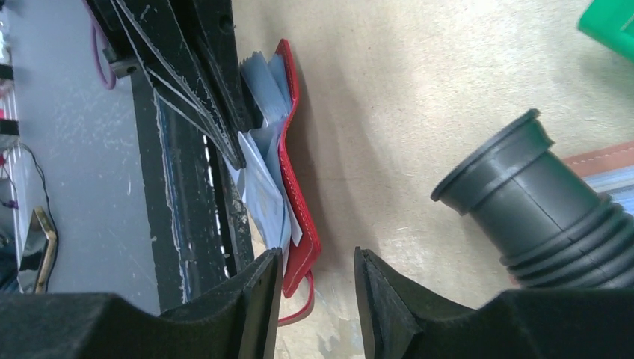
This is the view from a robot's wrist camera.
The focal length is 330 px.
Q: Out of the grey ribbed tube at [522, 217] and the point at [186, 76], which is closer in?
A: The grey ribbed tube at [522, 217]
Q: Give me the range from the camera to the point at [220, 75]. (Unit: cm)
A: Around 17 centimeters
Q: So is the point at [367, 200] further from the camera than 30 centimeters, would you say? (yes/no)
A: No
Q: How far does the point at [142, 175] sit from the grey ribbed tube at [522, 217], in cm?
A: Around 37 centimeters
